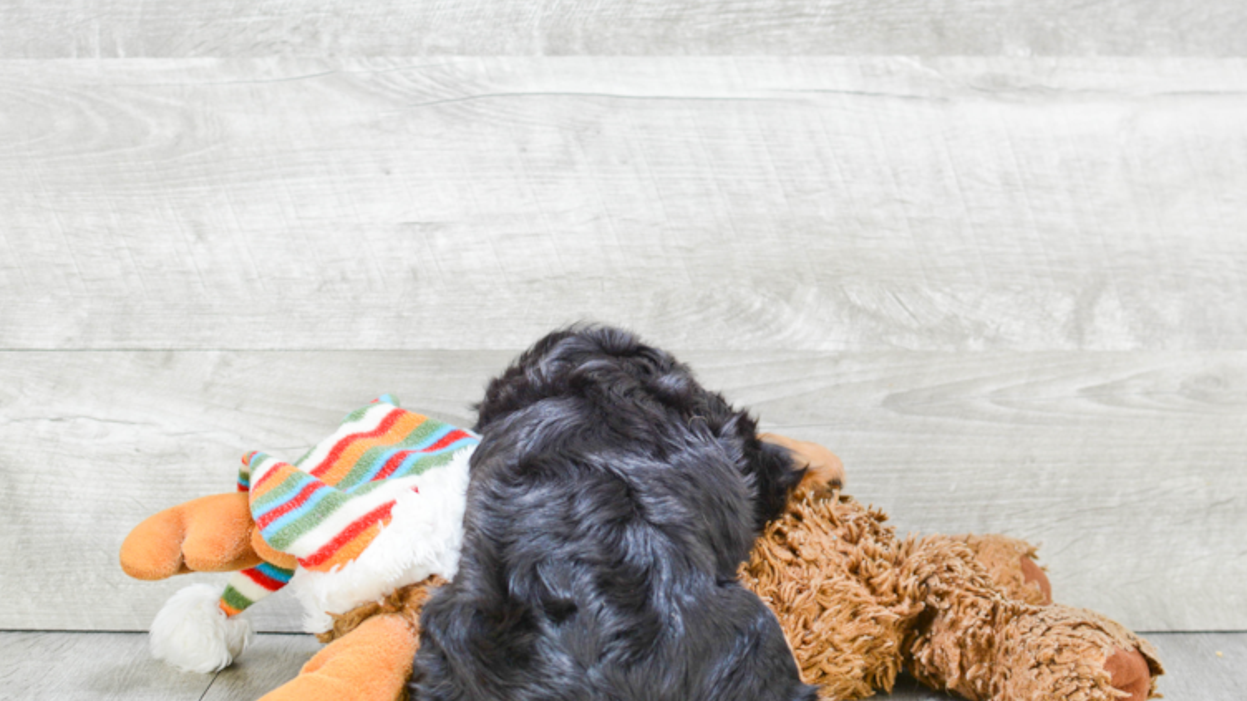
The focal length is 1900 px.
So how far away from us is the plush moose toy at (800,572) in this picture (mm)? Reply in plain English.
810 millimeters.
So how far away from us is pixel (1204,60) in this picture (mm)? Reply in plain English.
896 millimeters.
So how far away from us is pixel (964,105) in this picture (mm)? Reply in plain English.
893 millimeters.
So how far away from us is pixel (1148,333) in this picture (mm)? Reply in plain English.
910 millimeters.
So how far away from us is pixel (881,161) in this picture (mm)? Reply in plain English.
894 millimeters.
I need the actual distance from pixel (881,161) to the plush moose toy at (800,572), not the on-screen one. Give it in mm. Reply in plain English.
~211 millimeters
